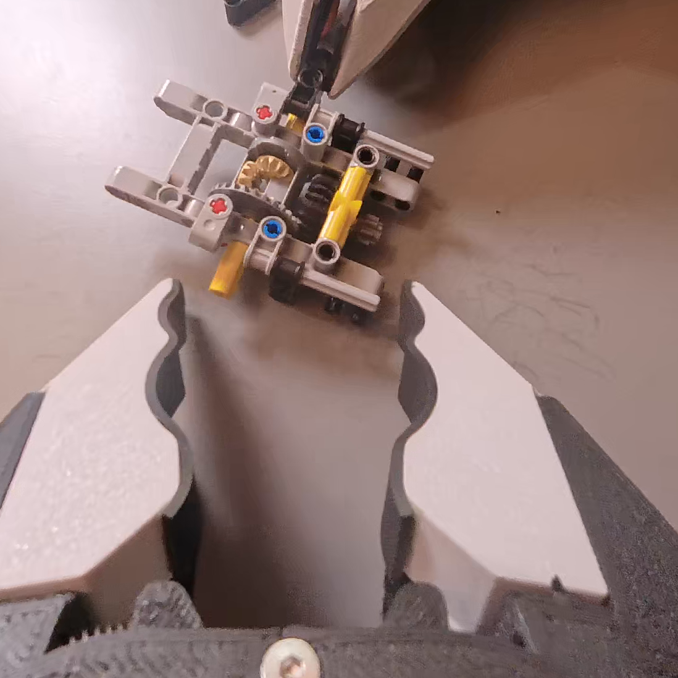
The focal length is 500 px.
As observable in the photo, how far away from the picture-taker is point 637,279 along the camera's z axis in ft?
0.549

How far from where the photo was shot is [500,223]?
0.170m

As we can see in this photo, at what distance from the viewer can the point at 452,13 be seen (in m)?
0.193

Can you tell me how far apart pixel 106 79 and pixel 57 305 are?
0.089 meters

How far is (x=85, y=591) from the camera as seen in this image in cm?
5.9

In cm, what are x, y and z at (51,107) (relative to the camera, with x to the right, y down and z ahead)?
(-10.5, -8.4, 17.0)

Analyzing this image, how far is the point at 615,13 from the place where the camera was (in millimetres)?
198

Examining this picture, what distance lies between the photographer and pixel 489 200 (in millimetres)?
172

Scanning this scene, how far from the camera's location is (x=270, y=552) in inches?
5.35

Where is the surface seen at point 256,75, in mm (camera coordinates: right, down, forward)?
(-31, -97, 180)

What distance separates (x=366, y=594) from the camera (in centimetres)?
13.5

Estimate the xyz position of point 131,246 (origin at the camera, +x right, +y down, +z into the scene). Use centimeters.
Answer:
(-6.9, -3.1, 15.8)

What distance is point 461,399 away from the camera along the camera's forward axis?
0.093 meters
